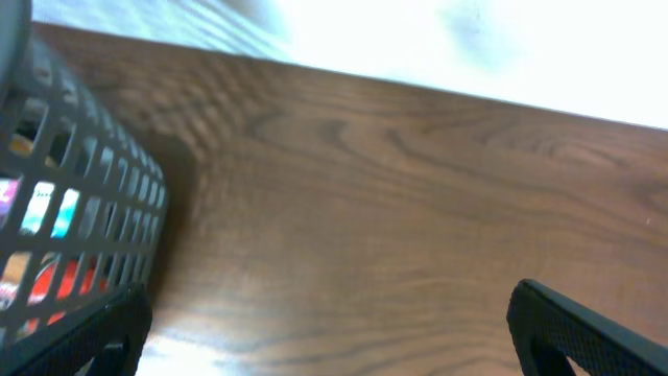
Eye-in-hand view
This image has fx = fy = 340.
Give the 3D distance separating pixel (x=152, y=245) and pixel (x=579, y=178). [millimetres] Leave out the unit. 498
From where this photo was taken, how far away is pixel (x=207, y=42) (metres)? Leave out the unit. 0.414
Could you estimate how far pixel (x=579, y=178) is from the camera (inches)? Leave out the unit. 16.3
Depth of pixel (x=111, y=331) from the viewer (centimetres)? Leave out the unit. 7.8
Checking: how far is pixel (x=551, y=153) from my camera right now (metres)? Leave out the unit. 0.419
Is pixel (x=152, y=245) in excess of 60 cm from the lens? no
